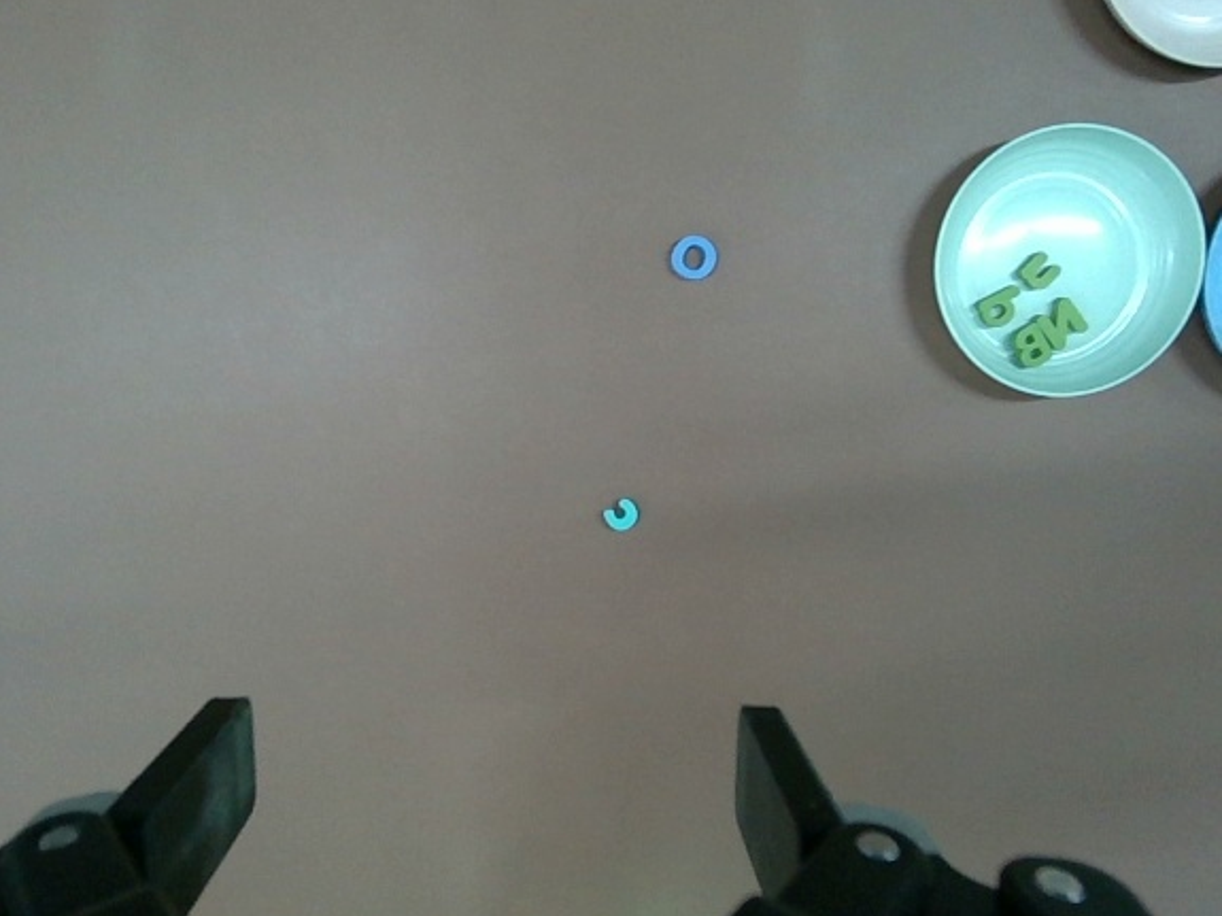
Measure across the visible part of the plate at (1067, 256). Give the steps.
Real size ≈ 19.7 cm
Edges: (1070, 124), (1070, 396)
Apparent size = 396 - 124 = 272 px
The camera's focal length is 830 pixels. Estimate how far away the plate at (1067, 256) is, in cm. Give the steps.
Depth = focal length × real size / apparent size = 830 × 19.7 / 272 = 60.1 cm
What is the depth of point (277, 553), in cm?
65.6
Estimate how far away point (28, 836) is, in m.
0.104
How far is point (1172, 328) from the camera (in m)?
0.601
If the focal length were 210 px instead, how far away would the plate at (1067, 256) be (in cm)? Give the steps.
Depth = focal length × real size / apparent size = 210 × 19.7 / 272 = 15.2 cm
